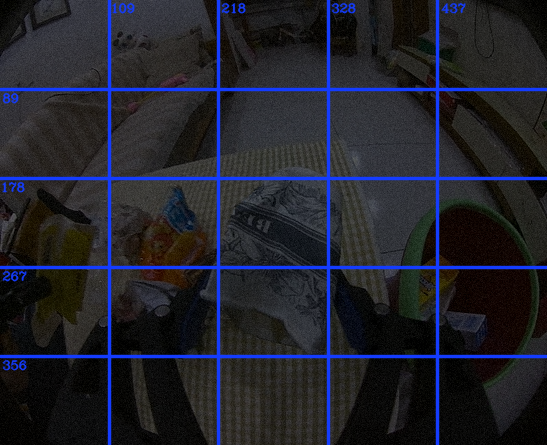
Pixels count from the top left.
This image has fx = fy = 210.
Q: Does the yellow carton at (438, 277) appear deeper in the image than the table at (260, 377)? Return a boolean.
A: true
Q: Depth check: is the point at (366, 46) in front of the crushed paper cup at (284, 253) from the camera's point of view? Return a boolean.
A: false
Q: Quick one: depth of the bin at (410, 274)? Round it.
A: 6 in
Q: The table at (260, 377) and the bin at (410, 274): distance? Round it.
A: 7 in
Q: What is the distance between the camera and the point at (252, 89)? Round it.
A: 65 in
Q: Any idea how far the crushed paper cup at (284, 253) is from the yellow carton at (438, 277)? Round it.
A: 12 in
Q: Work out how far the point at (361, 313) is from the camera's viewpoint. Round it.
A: 3 in
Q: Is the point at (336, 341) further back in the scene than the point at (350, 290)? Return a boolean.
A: true
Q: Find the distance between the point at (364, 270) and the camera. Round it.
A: 8 in
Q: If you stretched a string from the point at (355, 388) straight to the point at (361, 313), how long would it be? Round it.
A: 5 in
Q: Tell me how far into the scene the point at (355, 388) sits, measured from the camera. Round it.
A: 5 in
